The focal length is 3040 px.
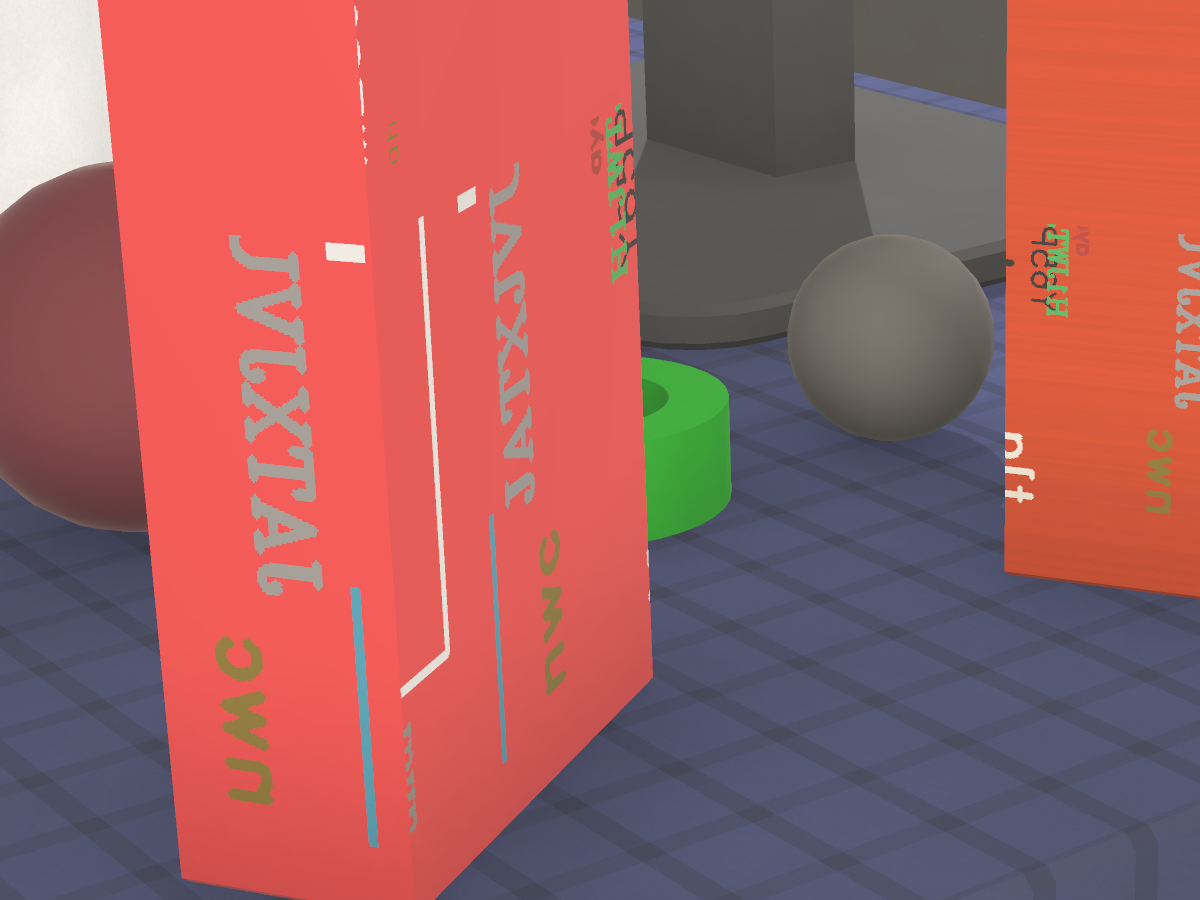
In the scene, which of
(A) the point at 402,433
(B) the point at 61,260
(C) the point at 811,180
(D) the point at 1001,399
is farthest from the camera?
(C) the point at 811,180

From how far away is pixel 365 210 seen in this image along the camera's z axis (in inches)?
14.92

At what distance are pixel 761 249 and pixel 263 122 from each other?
1.036 ft

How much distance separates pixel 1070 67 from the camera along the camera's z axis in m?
0.49

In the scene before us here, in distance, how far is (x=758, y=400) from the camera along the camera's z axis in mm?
617

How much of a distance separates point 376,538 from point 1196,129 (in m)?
0.16

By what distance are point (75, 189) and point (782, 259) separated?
0.20 metres

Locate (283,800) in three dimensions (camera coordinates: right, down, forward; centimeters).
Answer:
(-4.3, 4.8, 41.4)

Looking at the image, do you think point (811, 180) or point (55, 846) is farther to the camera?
point (811, 180)

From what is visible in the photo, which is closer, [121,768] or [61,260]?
[121,768]

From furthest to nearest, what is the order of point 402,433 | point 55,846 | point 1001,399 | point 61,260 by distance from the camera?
point 1001,399, point 61,260, point 55,846, point 402,433

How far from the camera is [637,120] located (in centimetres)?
81.2

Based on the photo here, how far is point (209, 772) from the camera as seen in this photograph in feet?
1.37

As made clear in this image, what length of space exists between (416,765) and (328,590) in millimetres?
27

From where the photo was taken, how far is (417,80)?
15.27 inches

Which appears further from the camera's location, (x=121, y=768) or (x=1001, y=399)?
(x=1001, y=399)

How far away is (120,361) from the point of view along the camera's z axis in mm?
520

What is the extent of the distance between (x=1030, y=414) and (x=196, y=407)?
16.8 cm

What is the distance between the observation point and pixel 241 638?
16.07 inches

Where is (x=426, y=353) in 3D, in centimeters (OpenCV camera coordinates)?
(-2.3, -1.3, 39.8)

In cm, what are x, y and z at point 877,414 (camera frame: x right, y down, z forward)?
(5.2, -0.7, 57.4)

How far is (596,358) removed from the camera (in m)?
0.45

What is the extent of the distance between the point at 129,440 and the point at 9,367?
0.080 ft
